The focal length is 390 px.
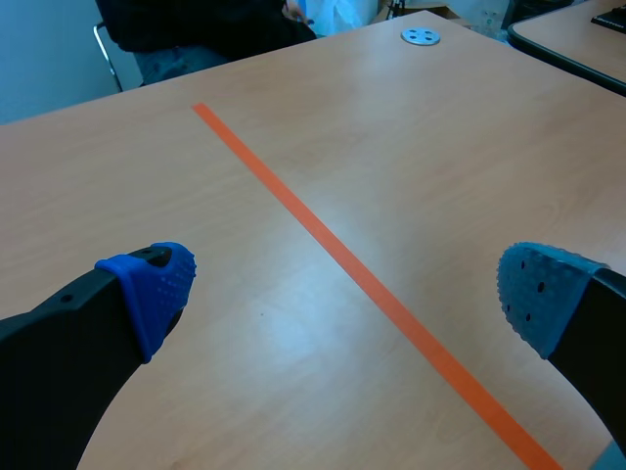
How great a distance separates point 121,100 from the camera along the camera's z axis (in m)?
0.534

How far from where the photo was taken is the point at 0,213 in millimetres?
399

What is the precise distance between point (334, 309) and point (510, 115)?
0.406 m

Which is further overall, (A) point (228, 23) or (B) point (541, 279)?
(A) point (228, 23)

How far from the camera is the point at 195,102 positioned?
536 mm

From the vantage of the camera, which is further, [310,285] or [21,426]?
[310,285]

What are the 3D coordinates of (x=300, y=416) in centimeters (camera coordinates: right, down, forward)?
(-1.2, 13.0, 28.5)

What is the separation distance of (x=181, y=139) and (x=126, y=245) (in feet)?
0.558

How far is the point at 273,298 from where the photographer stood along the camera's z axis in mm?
347

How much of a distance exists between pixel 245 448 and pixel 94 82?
1.137 meters

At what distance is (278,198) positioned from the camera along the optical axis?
16.72 inches

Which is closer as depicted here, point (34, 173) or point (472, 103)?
point (34, 173)

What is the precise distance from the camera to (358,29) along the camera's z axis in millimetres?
693

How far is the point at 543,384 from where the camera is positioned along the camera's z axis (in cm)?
30.5

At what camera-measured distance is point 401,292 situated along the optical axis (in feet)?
1.164

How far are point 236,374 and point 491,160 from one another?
15.38 inches

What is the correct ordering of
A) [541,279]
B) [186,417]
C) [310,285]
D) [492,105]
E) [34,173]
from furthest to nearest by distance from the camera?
[492,105]
[34,173]
[310,285]
[186,417]
[541,279]

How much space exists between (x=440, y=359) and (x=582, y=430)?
0.111 metres

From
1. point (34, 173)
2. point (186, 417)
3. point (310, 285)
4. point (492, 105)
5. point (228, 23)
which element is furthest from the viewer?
point (228, 23)

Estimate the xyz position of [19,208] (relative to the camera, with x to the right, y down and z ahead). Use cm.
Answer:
(-31.6, -3.7, 40.5)

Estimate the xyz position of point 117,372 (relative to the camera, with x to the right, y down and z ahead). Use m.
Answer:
(-0.044, 0.029, 0.085)

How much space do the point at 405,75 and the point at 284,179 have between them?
0.984 ft

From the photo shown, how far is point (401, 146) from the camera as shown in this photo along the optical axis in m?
0.488
